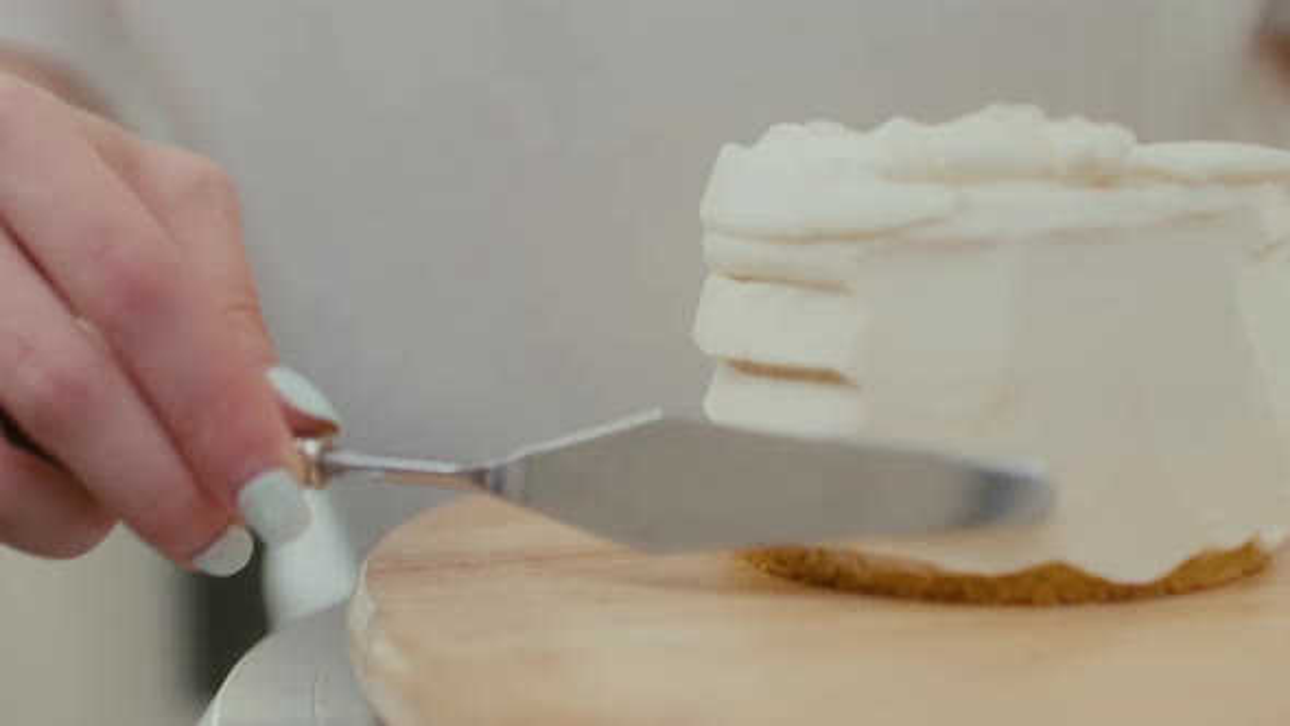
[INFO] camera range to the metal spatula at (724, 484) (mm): 492
